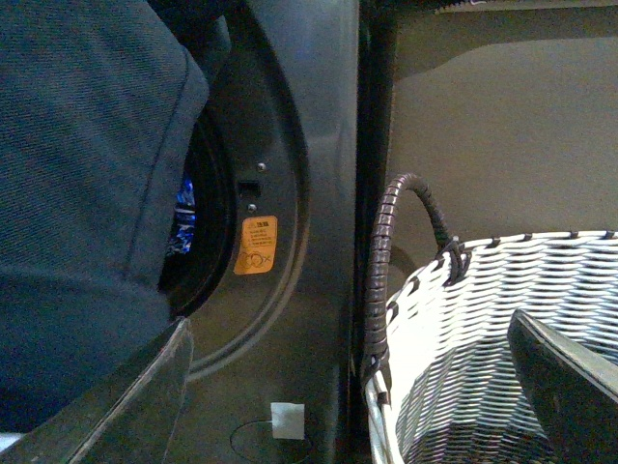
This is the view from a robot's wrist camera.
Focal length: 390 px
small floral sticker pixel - not in frame
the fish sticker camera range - no fish sticker in view
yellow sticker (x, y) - [256, 246]
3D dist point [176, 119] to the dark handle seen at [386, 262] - 12.1 cm
